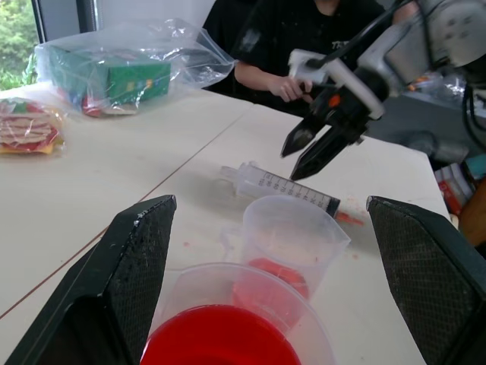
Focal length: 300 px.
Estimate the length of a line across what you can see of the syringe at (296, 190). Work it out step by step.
Real span: about 16.7 cm
Opposite edges: (221, 173), (339, 200)
Span in pixels = sqrt((339 - 221)^2 + (200 - 173)^2) = 121 px
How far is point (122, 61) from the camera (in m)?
0.53
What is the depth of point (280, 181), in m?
0.37
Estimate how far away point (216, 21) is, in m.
0.94
